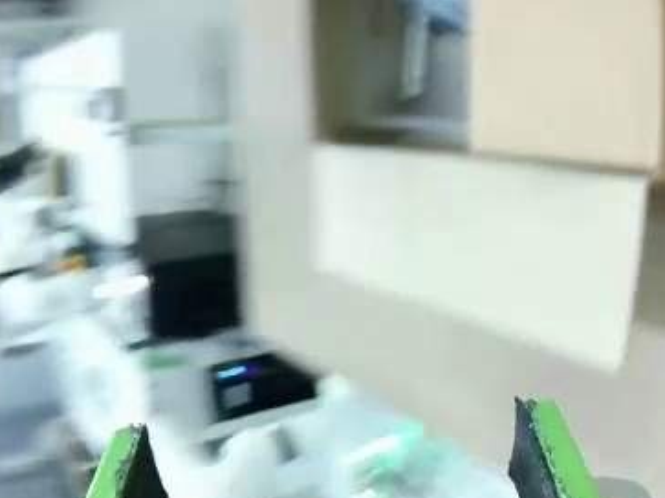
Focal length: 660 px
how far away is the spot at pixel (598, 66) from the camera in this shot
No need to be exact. 38cm
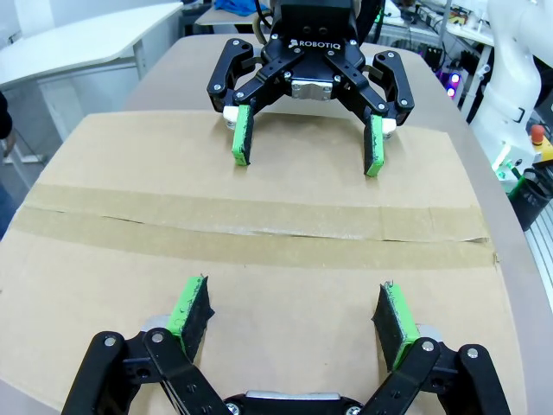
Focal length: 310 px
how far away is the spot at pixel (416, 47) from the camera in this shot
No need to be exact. 135cm
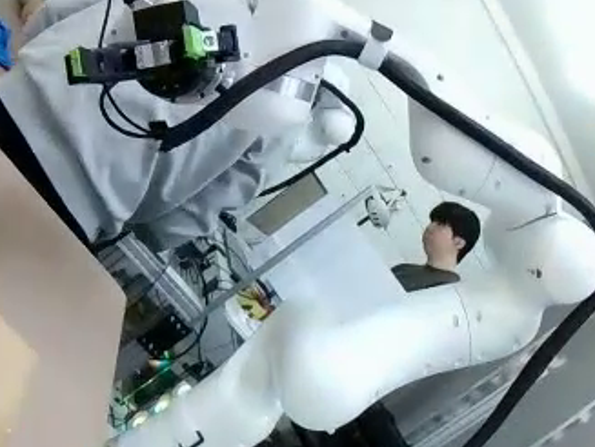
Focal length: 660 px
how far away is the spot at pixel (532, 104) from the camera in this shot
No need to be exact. 354cm
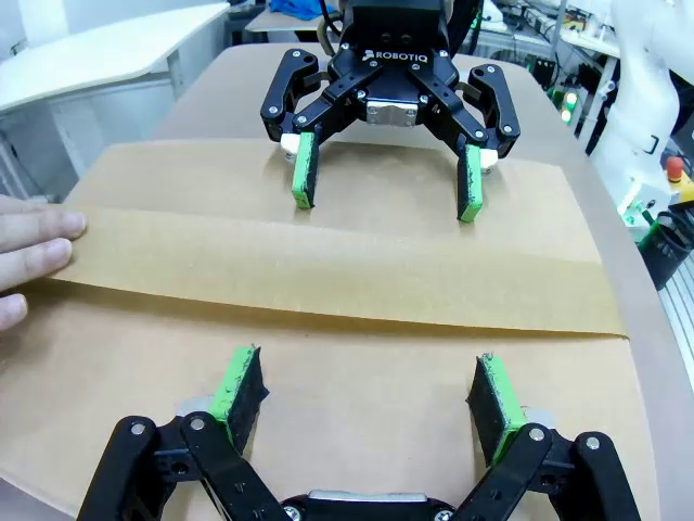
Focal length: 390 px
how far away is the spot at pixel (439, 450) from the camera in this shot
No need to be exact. 12cm
